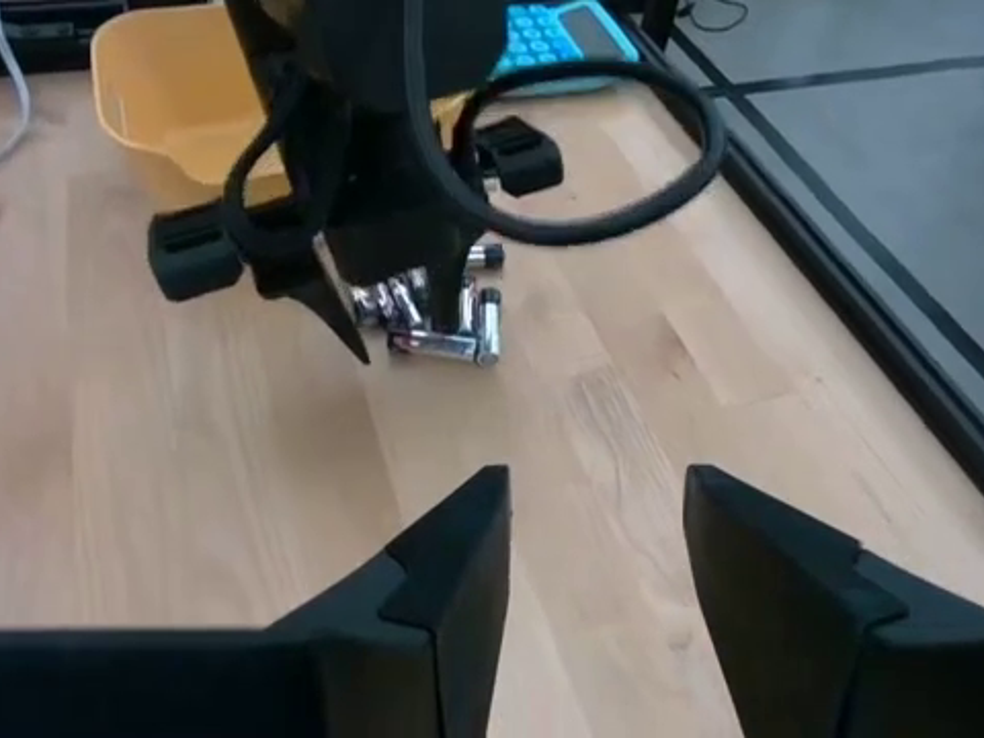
From the wrist camera's view, which side of the small battery at pixel (468, 318) faces toward the gripper: left or right?
Right.
Starting from the middle of the photo, should the arm slide left or right to touch the yellow tray at pixel (173, 83)?
Left.
Turn this picture through a full turn: is the yellow tray at pixel (173, 83) then on the left or right of it?
Left.
